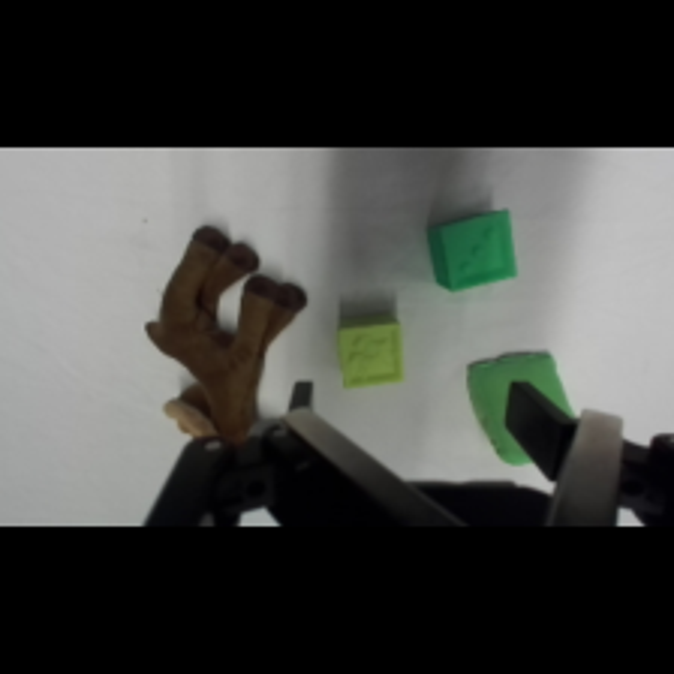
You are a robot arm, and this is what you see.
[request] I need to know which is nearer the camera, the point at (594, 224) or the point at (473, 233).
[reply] The point at (473, 233)
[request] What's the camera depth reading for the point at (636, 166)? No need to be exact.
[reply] 32cm
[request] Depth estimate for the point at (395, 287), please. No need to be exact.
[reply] 35cm
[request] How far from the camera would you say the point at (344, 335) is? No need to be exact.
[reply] 31cm
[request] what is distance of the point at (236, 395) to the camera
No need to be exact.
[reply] 32cm
